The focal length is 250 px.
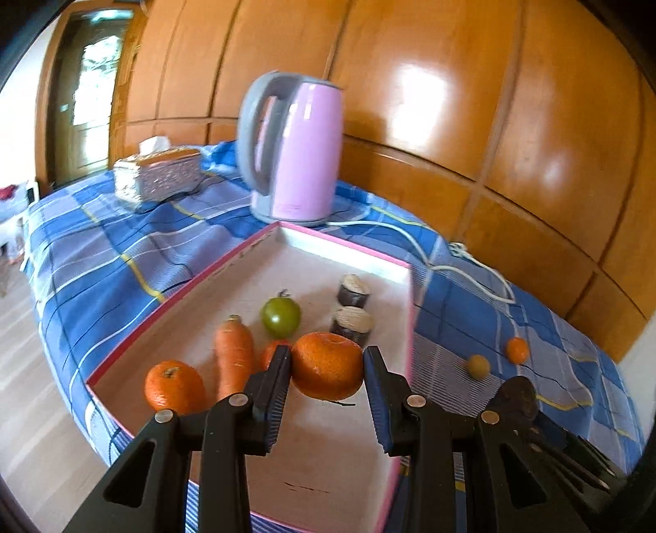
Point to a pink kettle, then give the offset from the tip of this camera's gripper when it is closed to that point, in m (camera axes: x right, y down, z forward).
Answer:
(297, 151), offset (-0.041, -0.229, 0.198)

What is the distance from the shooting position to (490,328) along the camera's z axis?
30.5 cm

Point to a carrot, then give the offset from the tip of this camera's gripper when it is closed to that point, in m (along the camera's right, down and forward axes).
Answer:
[233,352], offset (-0.061, 0.010, 0.024)

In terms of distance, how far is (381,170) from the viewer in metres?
0.505

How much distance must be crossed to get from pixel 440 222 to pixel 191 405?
547 mm

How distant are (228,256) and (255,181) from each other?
0.474ft

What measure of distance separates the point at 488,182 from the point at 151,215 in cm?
64.9

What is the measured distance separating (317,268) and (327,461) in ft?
0.735

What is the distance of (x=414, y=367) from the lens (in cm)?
22.3

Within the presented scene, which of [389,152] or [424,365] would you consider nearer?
[424,365]

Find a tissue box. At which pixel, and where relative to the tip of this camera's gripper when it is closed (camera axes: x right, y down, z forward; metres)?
(158,174), offset (-0.310, -0.239, 0.227)

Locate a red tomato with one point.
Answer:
[271,353]

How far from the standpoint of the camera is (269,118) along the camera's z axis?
0.304m

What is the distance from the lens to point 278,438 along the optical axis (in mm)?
139

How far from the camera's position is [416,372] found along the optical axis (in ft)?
0.711

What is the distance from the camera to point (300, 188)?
36.4 cm

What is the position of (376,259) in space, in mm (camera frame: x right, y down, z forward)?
(66, -33, 321)

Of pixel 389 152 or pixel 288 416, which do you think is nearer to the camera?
pixel 288 416

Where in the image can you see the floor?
(29, 369)

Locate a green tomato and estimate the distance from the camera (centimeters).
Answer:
(281, 315), 19.6 centimeters

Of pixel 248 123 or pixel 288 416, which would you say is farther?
pixel 248 123

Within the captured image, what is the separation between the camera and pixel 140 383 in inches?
5.32

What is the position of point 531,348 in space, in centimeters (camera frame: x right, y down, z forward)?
(32.8, 10.1, 29.3)
